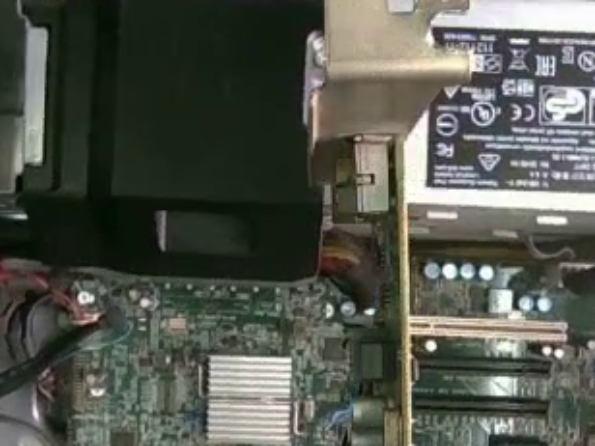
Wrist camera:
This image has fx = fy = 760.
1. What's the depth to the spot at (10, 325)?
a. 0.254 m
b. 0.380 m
b.
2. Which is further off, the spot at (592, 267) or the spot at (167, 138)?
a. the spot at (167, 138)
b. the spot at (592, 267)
b.
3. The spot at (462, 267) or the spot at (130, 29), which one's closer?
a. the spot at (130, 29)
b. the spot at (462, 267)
a.
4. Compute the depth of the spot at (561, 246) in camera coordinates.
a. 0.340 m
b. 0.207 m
a.
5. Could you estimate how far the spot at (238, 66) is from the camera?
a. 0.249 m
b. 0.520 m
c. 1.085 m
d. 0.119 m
a.
